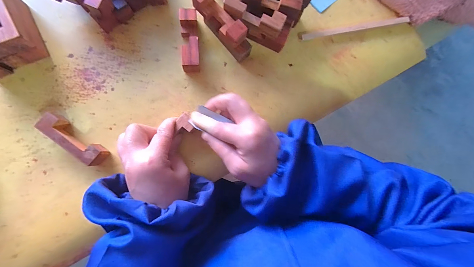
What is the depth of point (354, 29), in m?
0.307
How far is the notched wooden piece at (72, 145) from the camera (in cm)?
24.8
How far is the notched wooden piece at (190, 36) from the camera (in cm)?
27.4
